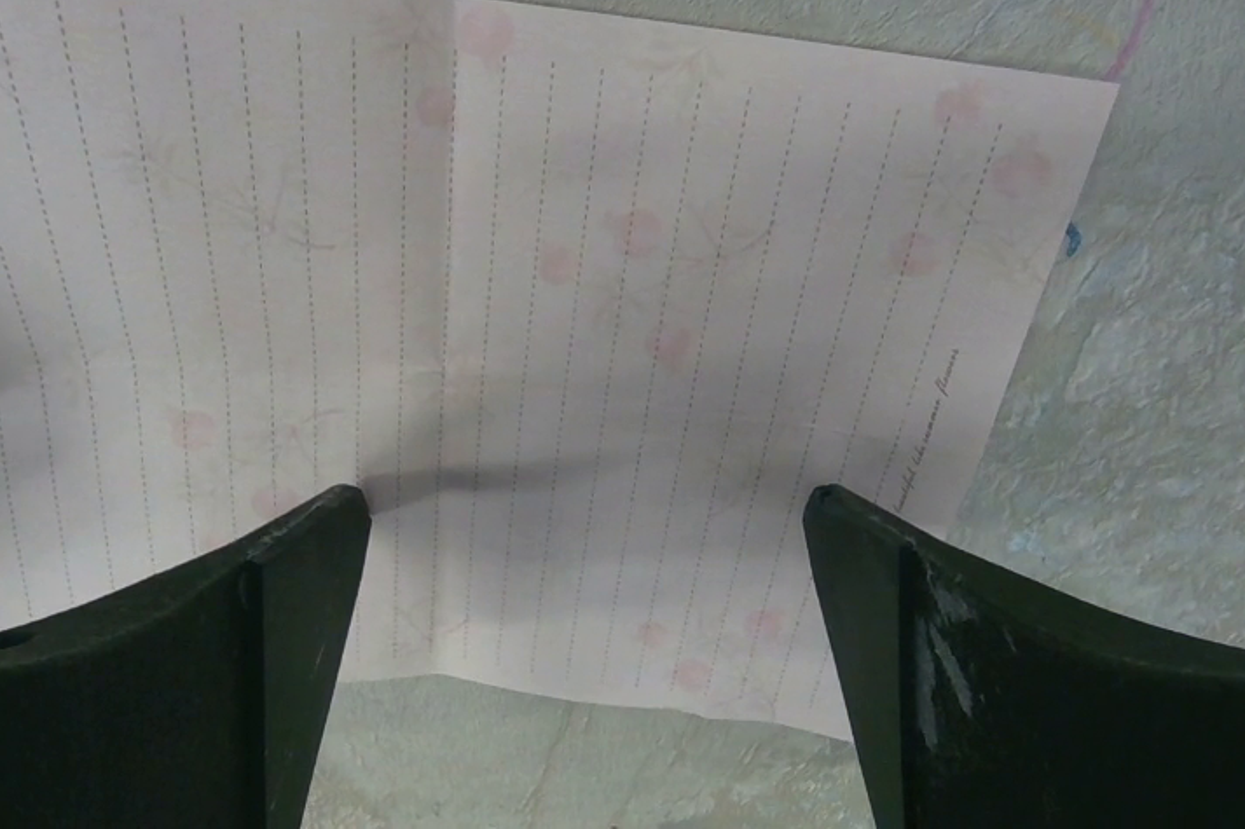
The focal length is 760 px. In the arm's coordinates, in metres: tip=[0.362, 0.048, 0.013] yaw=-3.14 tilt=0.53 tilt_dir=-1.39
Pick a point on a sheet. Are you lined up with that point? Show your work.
Sheet: at (577, 274)
Where the gripper would land: (590, 529)
Error right in the picture ≈ -0.002 m
Error up in the picture ≈ 0.054 m
Picture right, in the arm's axes = (cos(yaw), sin(yaw)) = (cos(-3.14), sin(-3.14)) = (-1.000, -0.002)
Picture up, in the arm's axes = (-sin(yaw), cos(yaw)) = (0.002, -1.000)
Move = error right × picture right + error up × picture up = -0.002 × (-1.000, -0.002) + 0.054 × (0.002, -1.000) = (0.002, -0.054) m
Target = tip + move = (0.362, 0.048) + (0.002, -0.054) = (0.364, -0.006) m
Length of the move = √(0.002² + (-0.054)²) = 0.054 m
Lined up (within 0.02 m)? 0.054 ≥ 0.02, so no
